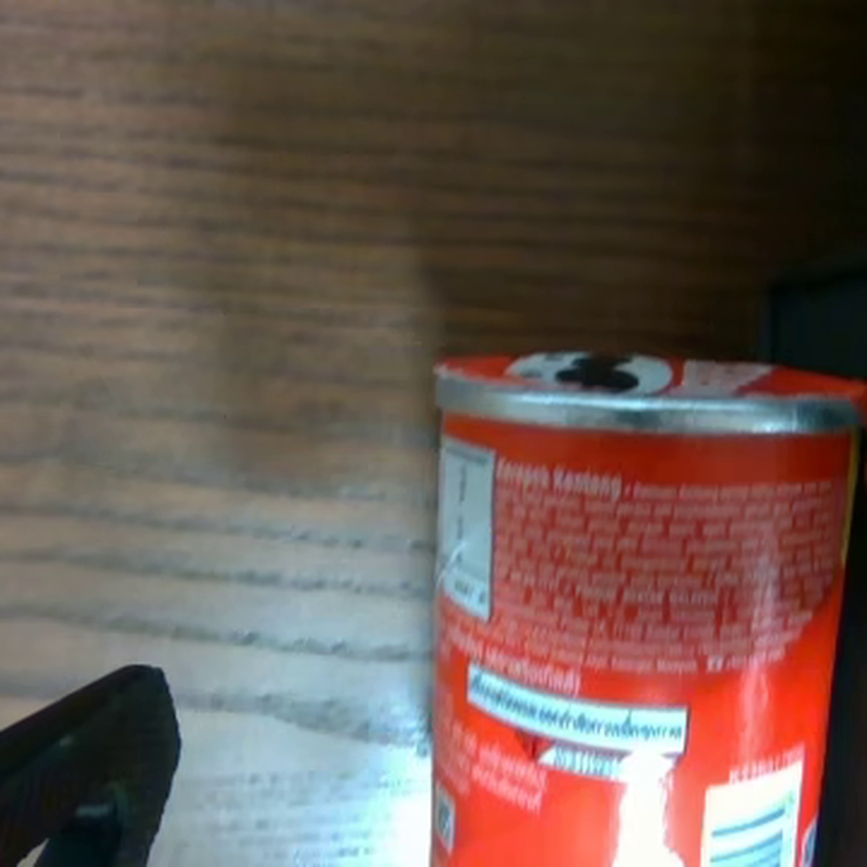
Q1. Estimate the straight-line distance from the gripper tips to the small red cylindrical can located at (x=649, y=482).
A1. 0.032 metres

